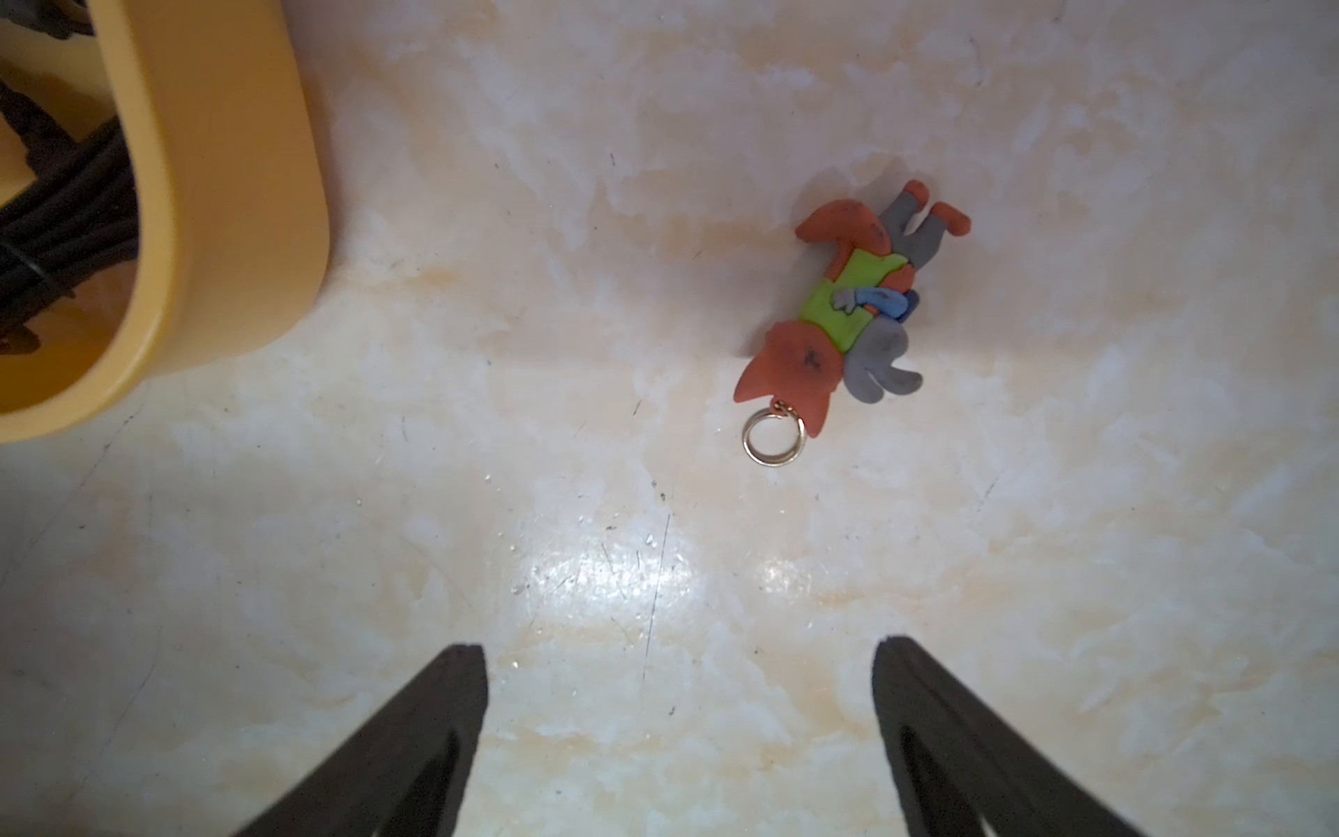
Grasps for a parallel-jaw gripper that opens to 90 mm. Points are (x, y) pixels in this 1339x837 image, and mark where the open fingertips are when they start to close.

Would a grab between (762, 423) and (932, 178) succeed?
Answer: Yes

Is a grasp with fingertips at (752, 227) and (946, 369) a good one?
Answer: Yes

